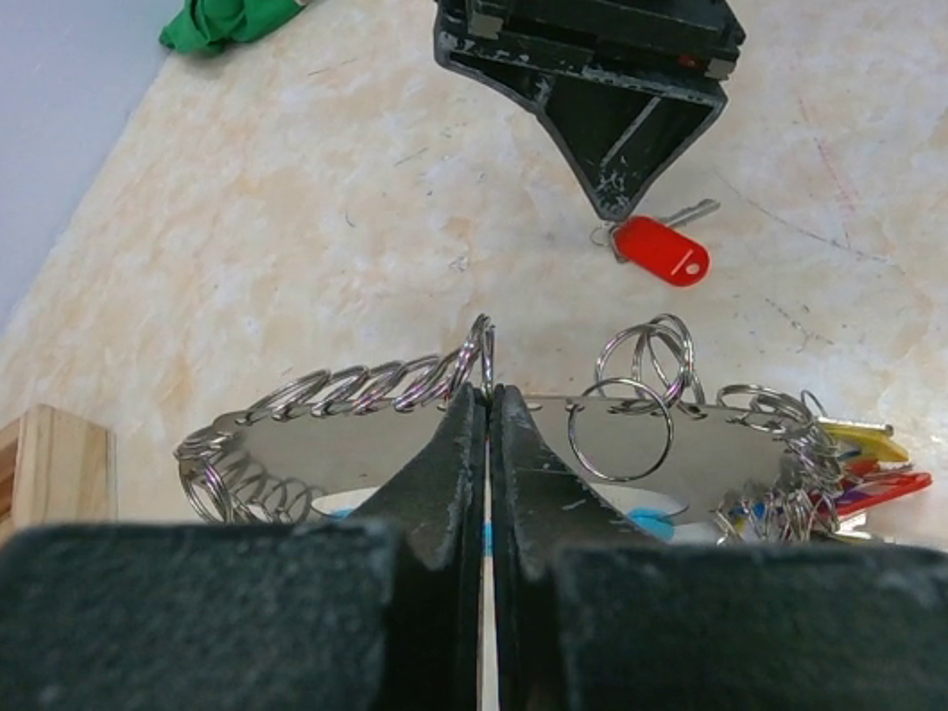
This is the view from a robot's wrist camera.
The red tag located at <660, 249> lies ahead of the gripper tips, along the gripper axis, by 14.5cm.
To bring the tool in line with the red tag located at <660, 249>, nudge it right.
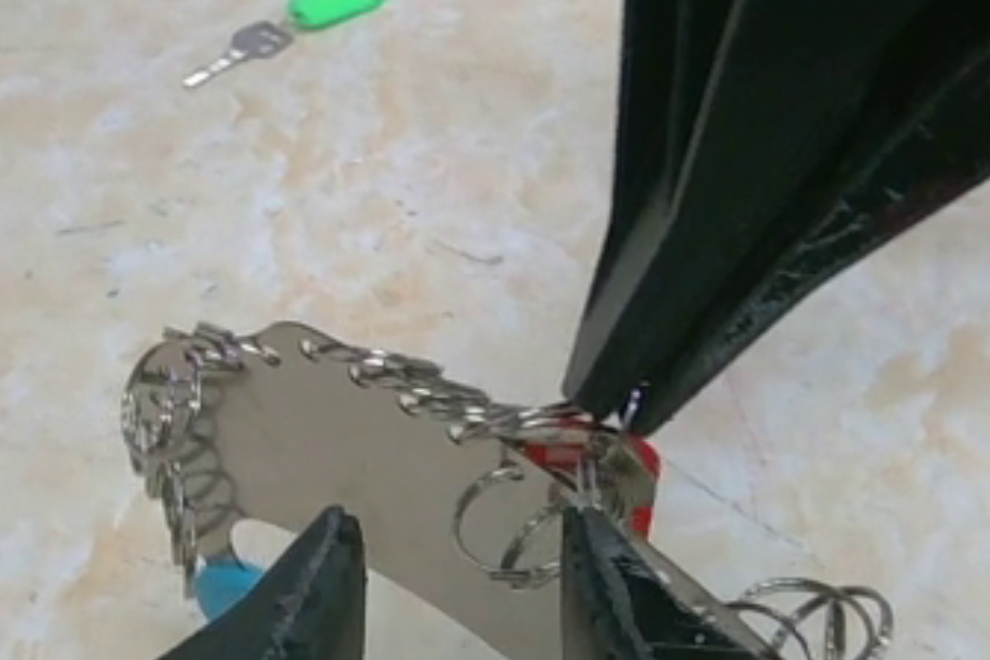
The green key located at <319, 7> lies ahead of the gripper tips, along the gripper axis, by 37.6cm.
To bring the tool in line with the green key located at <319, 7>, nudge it left.
